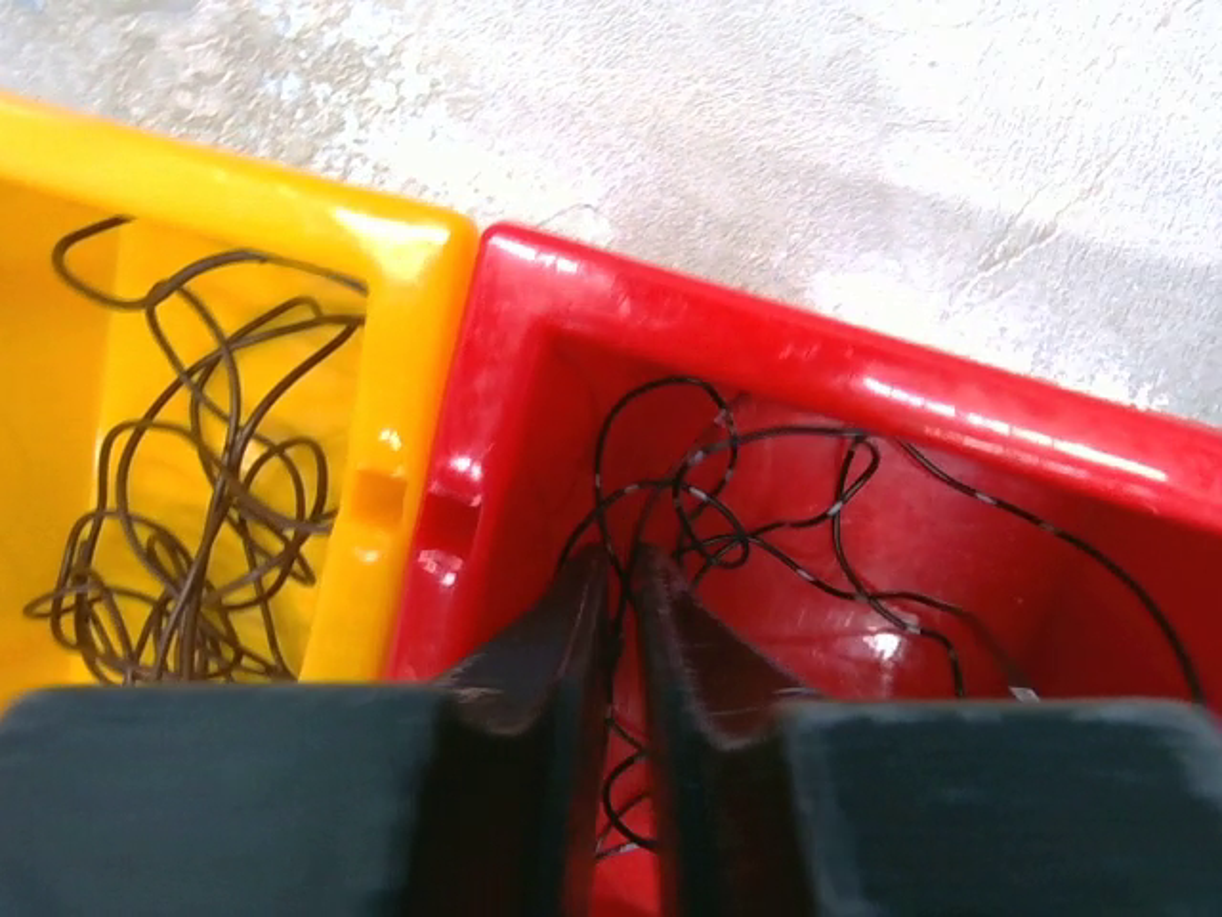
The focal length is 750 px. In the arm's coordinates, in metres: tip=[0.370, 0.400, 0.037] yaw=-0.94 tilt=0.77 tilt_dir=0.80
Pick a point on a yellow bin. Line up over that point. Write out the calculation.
Yellow bin: pixel (83, 367)
Where the gripper would land: (620, 557)
Error right in the image ~ -0.123 m
Error up in the image ~ 0.038 m
Image right, in the arm's axes = (cos(yaw), sin(yaw)) = (cos(-0.94), sin(-0.94)) = (0.590, -0.808)
Image up, in the arm's axes = (-sin(yaw), cos(yaw)) = (0.808, 0.590)
Move = error right * image right + error up * image up = -0.123 * (0.590, -0.808) + 0.038 * (0.808, 0.590) = (-0.042, 0.122) m
New position = tip + move = (0.370, 0.400) + (-0.042, 0.122) = (0.328, 0.522) m
Distance to move = sqrt((-0.042)**2 + 0.122**2) = 0.129 m
Lined up before moving (within 0.02 m)? 0.129 >= 0.02, so no
